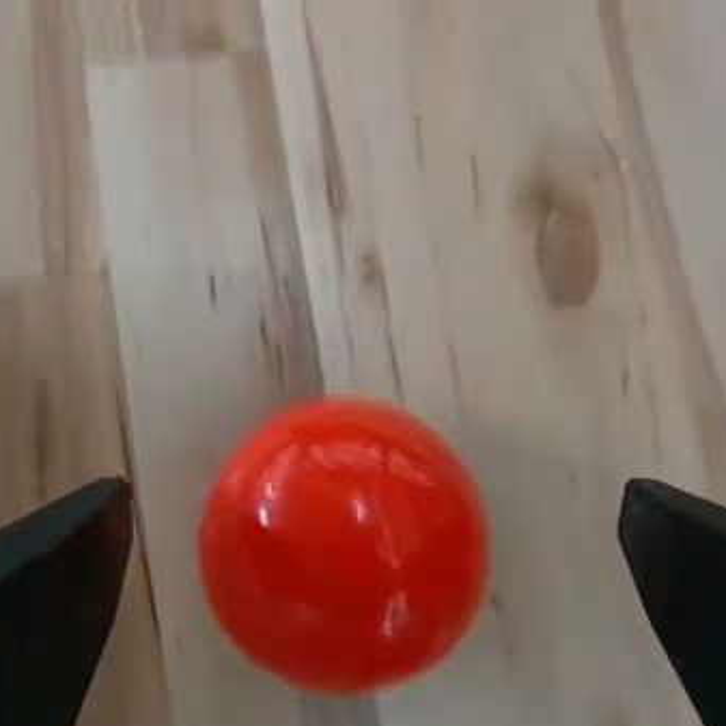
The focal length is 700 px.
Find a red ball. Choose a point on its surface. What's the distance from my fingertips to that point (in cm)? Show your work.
Where the fingertips would meet: pixel (392, 516), depth ≈ 11.0 cm
Red ball: pixel (345, 524), depth ≈ 11.9 cm
Ahead = object depth − fingertip depth = 11.9 − 11.0 = 0.9 cm
Right of the fingertips ≈ -0.7 cm
Down from the fingertips ≈ 0.3 cm
Straight-line distance = √(ahead² + right² + down²) = √(0.9² + (-0.7)² + 0.3²) = 1.2 cm
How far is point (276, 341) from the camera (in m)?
0.159
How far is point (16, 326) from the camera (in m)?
0.153
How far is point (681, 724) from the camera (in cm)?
16.0
